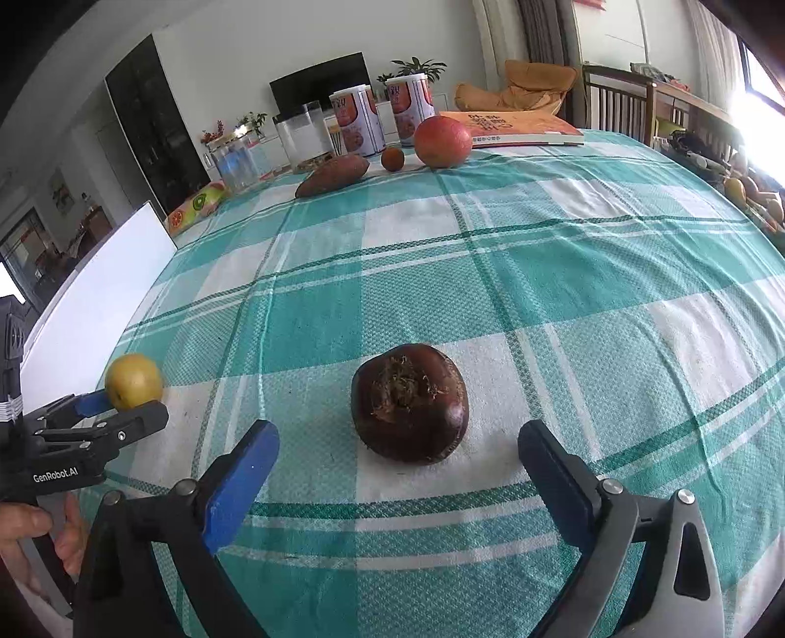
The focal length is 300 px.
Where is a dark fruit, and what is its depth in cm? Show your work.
Position in the image: (410, 399)
Edge pixels: (410, 344), (410, 462)
Size in the image = 462 - 344 = 118 px
Physical size ~ 4.5 cm
Depth = focal length * physical size / size in the image = 300 * 4.5 / 118 = 11.4 cm
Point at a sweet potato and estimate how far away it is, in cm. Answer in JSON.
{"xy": [342, 171], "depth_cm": 31.4}
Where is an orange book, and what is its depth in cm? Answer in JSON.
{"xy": [491, 127], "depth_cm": 34.5}
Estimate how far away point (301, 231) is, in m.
0.278
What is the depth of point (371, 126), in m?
0.377
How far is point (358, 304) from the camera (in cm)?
18.6
